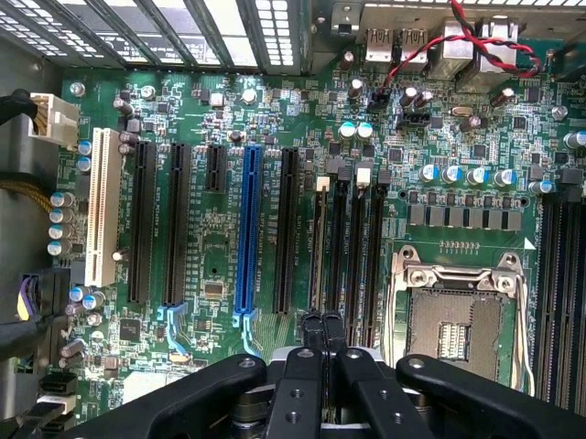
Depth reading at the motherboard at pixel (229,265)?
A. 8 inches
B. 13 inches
A.
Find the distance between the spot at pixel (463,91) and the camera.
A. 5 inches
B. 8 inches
B.
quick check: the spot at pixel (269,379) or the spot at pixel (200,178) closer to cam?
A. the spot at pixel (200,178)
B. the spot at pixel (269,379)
B.
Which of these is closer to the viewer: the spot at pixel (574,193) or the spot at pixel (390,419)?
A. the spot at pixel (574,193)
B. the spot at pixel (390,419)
B.
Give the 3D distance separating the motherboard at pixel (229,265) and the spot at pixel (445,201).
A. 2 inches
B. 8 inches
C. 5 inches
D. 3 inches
C.
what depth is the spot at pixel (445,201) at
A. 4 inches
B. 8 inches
B.
